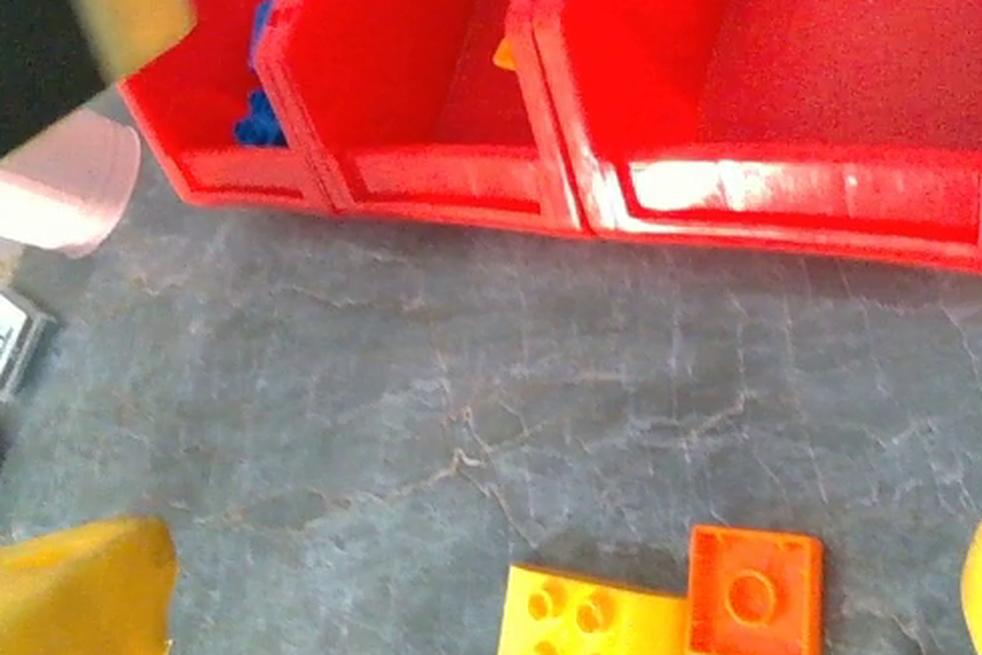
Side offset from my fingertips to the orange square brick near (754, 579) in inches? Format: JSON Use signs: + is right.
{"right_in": 1.8}
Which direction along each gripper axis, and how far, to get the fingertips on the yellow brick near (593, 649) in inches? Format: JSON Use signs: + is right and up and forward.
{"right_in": 0.2, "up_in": -4.3, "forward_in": 2.8}
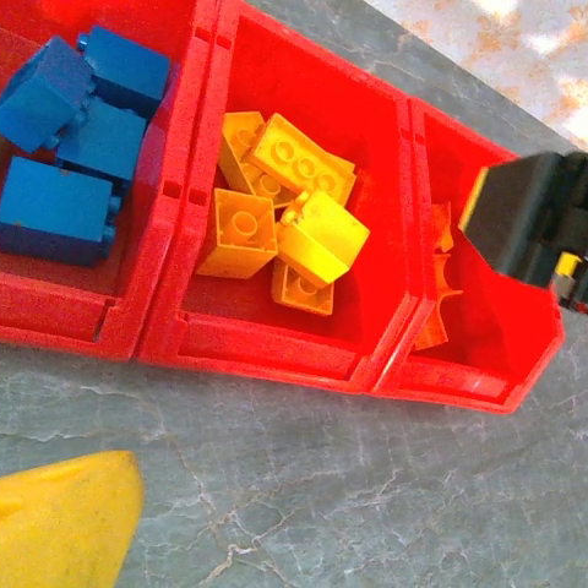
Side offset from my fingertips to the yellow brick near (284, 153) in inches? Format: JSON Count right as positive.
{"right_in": -2.1}
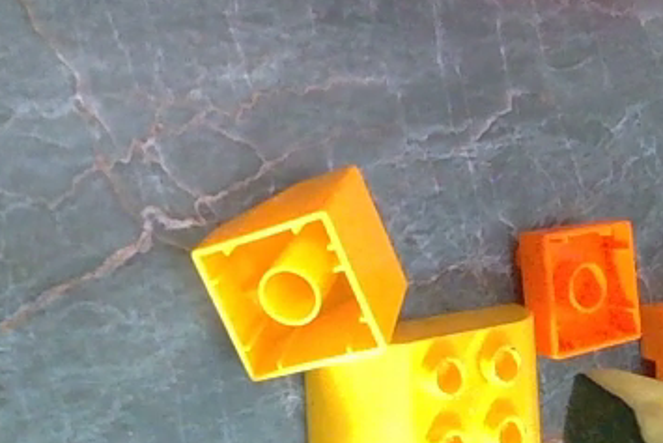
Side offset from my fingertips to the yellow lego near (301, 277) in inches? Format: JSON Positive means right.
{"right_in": 0.3}
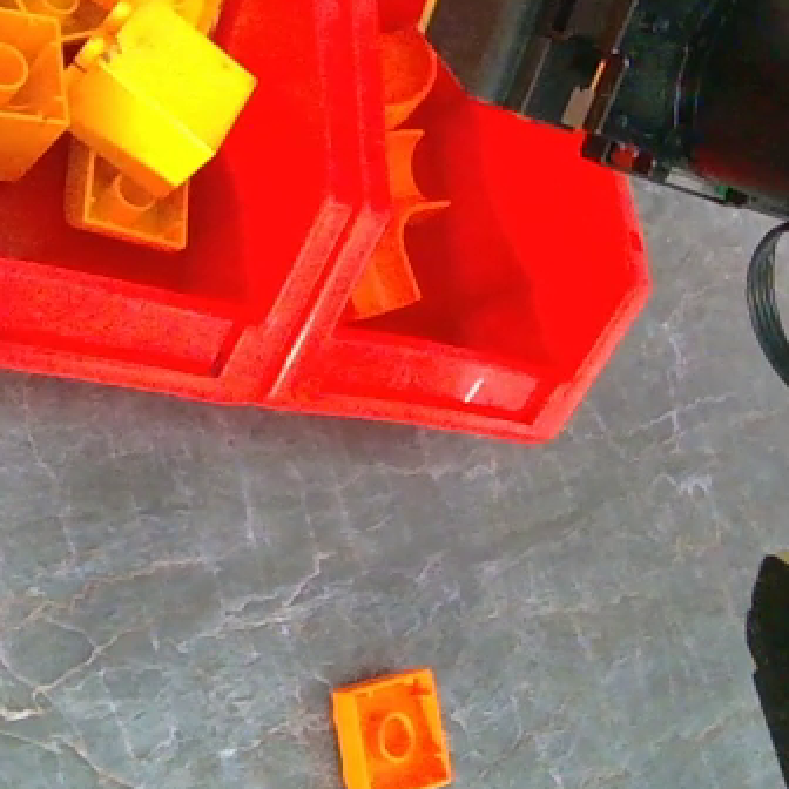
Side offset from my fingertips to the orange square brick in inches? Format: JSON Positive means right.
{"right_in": 1.2}
